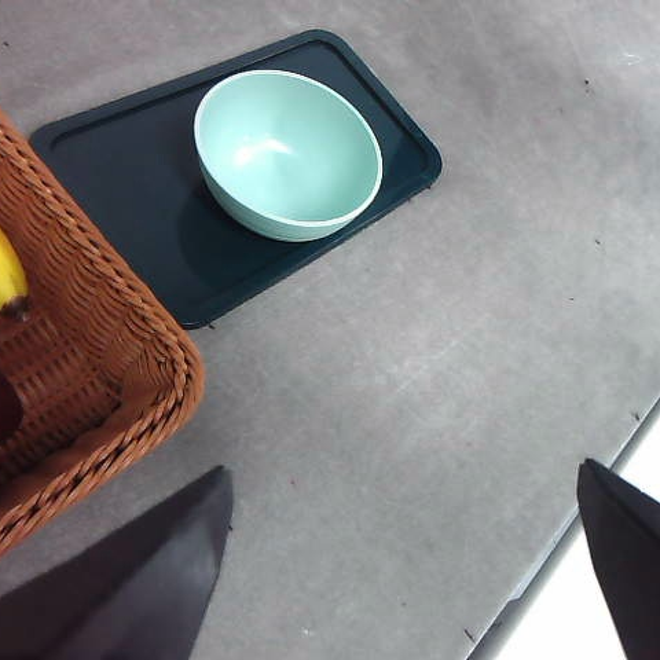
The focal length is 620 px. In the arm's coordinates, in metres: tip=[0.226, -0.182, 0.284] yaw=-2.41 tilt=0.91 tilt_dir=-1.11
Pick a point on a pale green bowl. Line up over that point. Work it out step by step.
Pale green bowl: at (289, 151)
Where the gripper would land: (255, 609)
Offset right in the picture ≈ -0.014 m (measured parallel to the ground, though from here the point appears right of the landing spot)
Offset up in the picture ≈ 0.309 m
Picture right, in the arm's axes = (cos(yaw), sin(yaw)) = (cos(-2.41), sin(-2.41)) = (-0.744, -0.668)
Picture up, in the arm's axes = (-sin(yaw), cos(yaw)) = (0.668, -0.744)
Move = offset right × picture right + offset up × picture up = -0.014 × (-0.744, -0.668) + 0.309 × (0.668, -0.744) = (0.217, -0.221) m
Goal = tip + move = (0.226, -0.182) + (0.217, -0.221) = (0.443, -0.403) m
Distance to move = √(0.217² + (-0.221)²) = 0.310 m
Lined up before the move (within 0.02 m)? 0.310 ≥ 0.02, so no
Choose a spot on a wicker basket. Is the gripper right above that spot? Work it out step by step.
Wicker basket: at (105, 371)
Where the gripper would land: (255, 609)
Offset right in the picture ≈ -0.099 m
Offset up in the picture ≈ 0.116 m
Picture right, in the arm's axes = (cos(yaw), sin(yaw)) = (cos(-2.41), sin(-2.41)) = (-0.744, -0.668)
Picture up, in the arm's axes = (-sin(yaw), cos(yaw)) = (0.668, -0.744)
Move = offset right × picture right + offset up × picture up = -0.099 × (-0.744, -0.668) + 0.116 × (0.668, -0.744) = (0.151, -0.020) m
Goal = tip + move = (0.226, -0.182) + (0.151, -0.020) = (0.377, -0.202) m
Distance to move = √(0.151² + (-0.020)²) = 0.152 m
Lined up (within 0.02 m)? 0.152 ≥ 0.02, so no
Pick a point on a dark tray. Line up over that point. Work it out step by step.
Dark tray: at (124, 154)
Where the gripper would land: (255, 609)
Offset right in the picture ≈ -0.120 m
Offset up in the picture ≈ 0.273 m
Picture right, in the arm's axes = (cos(yaw), sin(yaw)) = (cos(-2.41), sin(-2.41)) = (-0.744, -0.668)
Picture up, in the arm's axes = (-sin(yaw), cos(yaw)) = (0.668, -0.744)
Move = offset right × picture right + offset up × picture up = -0.120 × (-0.744, -0.668) + 0.273 × (0.668, -0.744) = (0.272, -0.123) m
Goal = tip + move = (0.226, -0.182) + (0.272, -0.123) = (0.498, -0.305) m
Distance to move = √(0.272² + (-0.123)²) = 0.299 m
Lined up before the move (within 0.02 m)? 0.299 ≥ 0.02, so no
